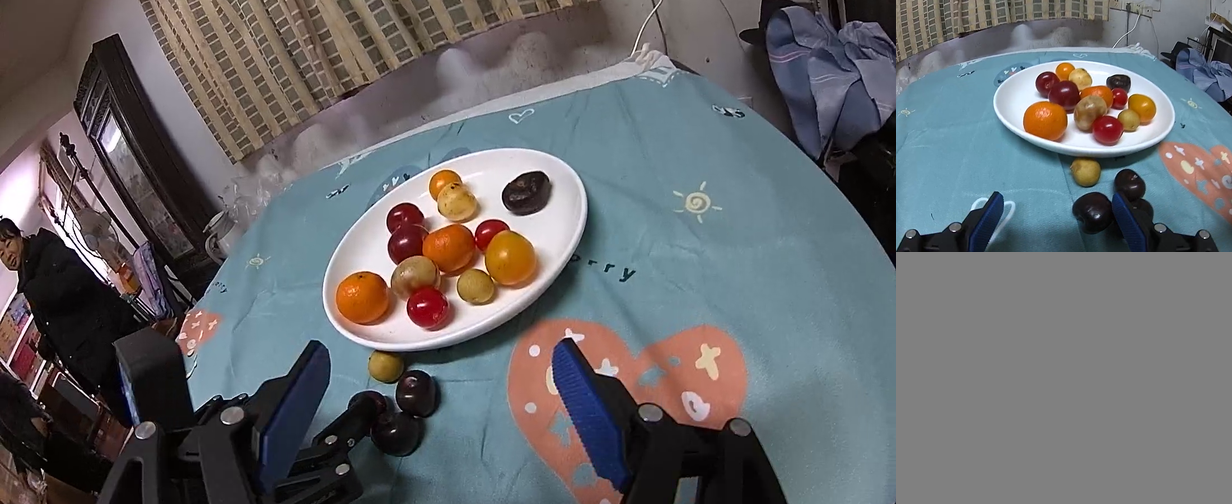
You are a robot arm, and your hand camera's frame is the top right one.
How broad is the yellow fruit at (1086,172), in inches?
Approx. 1.1 in
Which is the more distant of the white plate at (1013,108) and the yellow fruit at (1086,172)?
The white plate
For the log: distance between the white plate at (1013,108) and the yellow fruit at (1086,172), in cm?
Approx. 13.9 cm
